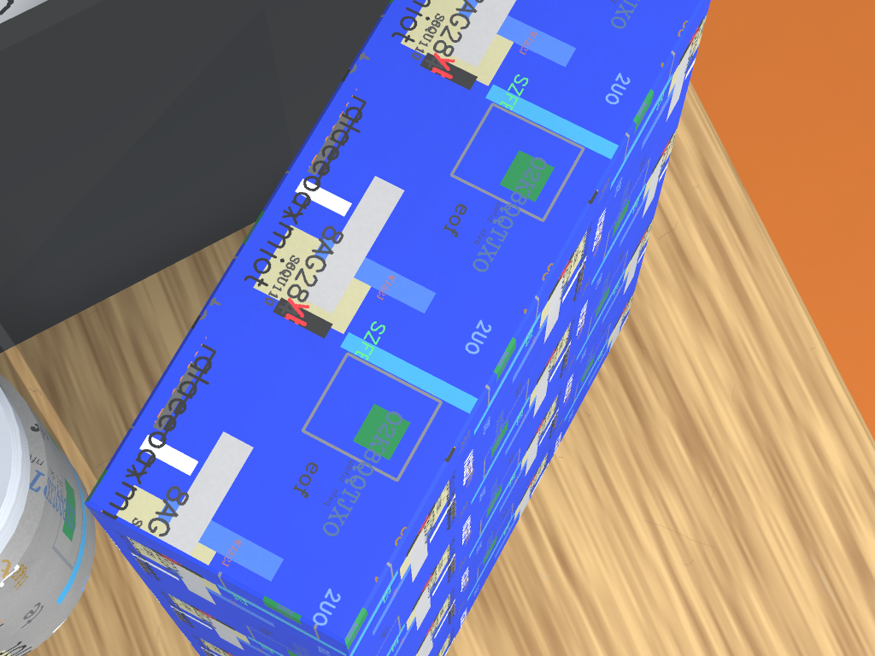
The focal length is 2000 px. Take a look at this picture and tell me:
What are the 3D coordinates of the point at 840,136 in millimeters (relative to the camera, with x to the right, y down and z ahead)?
(262, -125, 1304)

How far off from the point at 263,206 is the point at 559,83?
23.4 cm

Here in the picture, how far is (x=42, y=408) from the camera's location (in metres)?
0.613

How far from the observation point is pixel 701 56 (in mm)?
1323

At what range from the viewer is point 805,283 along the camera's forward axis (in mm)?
1273

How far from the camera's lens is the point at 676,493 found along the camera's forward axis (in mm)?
604

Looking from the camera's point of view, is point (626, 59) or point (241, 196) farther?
point (241, 196)

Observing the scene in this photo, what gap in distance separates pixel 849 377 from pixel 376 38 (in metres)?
0.892

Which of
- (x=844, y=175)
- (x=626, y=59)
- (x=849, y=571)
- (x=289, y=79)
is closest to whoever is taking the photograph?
(x=626, y=59)

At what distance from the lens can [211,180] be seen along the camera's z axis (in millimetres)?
587

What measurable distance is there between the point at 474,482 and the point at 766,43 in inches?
36.89

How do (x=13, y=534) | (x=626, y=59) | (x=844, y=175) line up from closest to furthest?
(x=626, y=59) → (x=13, y=534) → (x=844, y=175)

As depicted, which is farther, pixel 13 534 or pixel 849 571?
pixel 849 571

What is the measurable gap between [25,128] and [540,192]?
164mm

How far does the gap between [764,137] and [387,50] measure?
92.7 cm

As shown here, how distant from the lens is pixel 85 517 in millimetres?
579

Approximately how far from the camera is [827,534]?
599 millimetres

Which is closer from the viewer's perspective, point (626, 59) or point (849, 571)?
point (626, 59)

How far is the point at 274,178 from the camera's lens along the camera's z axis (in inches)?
24.00

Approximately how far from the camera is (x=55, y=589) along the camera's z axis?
1.840ft

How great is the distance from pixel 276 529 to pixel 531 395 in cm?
10.4

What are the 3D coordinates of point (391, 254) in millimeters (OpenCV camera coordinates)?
(-9, -14, 393)

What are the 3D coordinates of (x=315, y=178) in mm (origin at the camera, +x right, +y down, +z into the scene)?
(-24, -30, 398)
